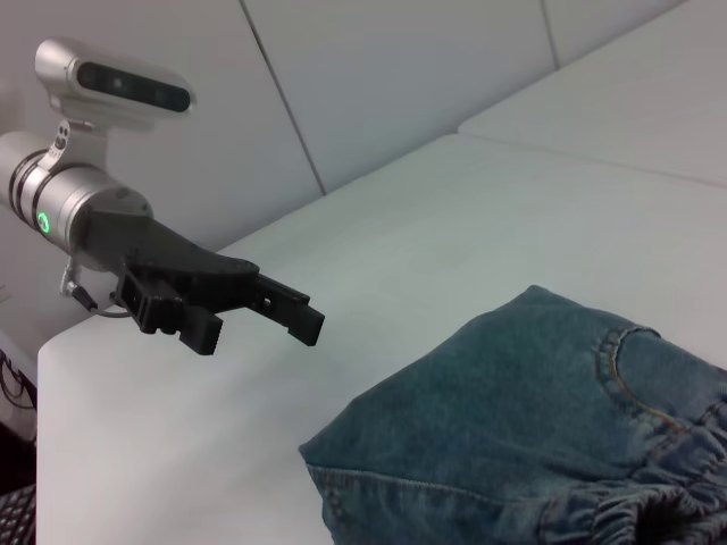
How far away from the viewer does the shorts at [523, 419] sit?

about 41 centimetres

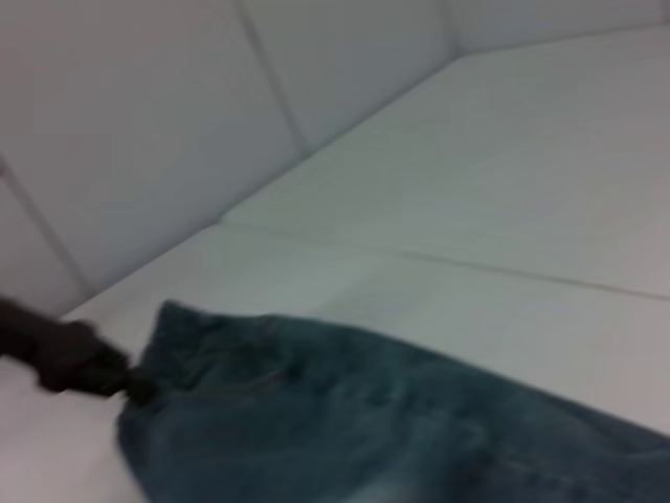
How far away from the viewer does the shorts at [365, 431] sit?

about 40 centimetres

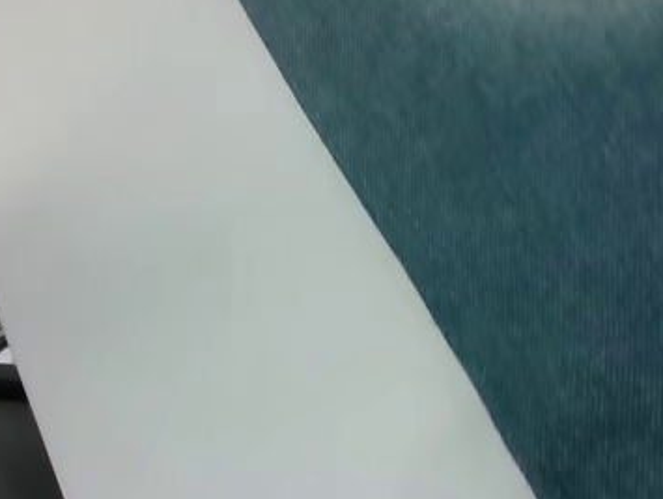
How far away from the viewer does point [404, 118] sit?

about 25 centimetres

